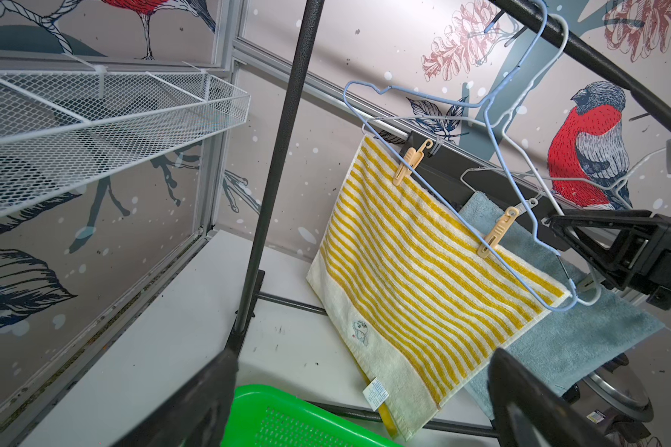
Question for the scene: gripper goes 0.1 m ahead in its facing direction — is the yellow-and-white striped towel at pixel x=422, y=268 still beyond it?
yes

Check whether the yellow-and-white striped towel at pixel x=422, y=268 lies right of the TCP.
yes

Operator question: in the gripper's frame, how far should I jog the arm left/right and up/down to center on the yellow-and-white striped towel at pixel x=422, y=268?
0.090 m to the right; 0.143 m down

